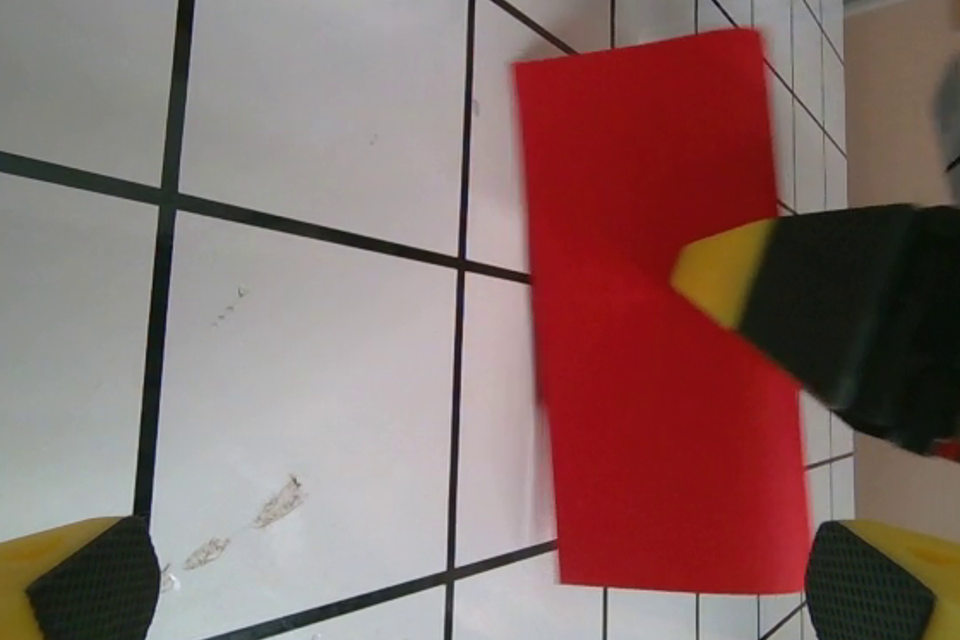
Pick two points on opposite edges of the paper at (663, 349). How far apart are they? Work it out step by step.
Actual size ≈ 19.6 cm
Endpoints: (632, 46), (688, 591)
Size in pixels = √((688 - 632)² + (591 - 46)²) = 548 px
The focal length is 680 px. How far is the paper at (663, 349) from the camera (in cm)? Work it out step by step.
Depth = focal length × actual size / size in pixels = 680 × 19.6 / 548 = 24.3 cm
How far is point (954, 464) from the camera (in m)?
0.663
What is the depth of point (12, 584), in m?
0.071
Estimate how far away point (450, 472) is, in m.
0.217
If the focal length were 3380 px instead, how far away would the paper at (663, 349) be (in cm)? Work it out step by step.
Depth = focal length × actual size / size in pixels = 3380 × 19.6 / 548 = 120.9 cm
